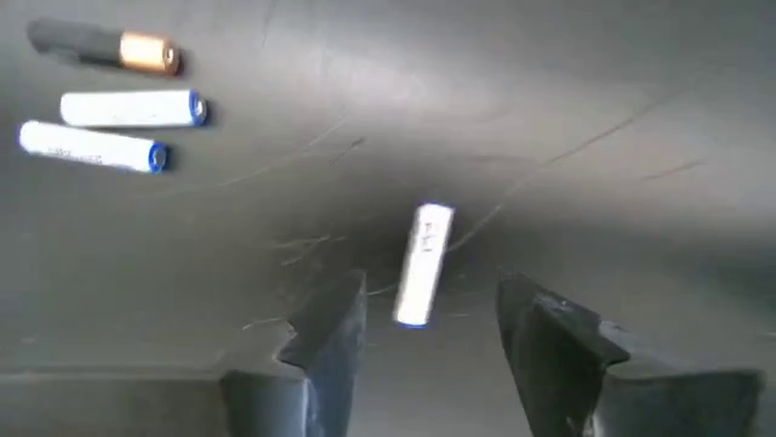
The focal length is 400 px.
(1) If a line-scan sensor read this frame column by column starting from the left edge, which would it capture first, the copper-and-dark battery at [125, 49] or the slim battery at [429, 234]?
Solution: the copper-and-dark battery
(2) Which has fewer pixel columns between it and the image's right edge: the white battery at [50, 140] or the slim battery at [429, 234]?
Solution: the slim battery
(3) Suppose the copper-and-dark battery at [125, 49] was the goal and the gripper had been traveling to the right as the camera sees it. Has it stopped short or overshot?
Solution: overshot
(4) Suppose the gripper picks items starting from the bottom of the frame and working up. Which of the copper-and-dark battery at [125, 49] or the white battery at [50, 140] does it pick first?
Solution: the white battery
